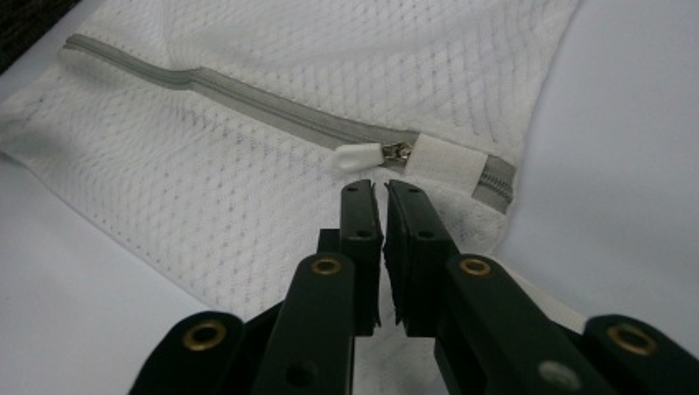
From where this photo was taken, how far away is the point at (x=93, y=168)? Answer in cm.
18.3 cm
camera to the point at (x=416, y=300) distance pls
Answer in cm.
7.3 cm
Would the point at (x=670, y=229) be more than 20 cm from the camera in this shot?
no
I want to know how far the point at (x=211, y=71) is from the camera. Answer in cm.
18.4 cm
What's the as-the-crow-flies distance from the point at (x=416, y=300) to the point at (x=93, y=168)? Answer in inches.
7.3 in
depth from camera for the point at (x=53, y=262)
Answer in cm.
16.5 cm
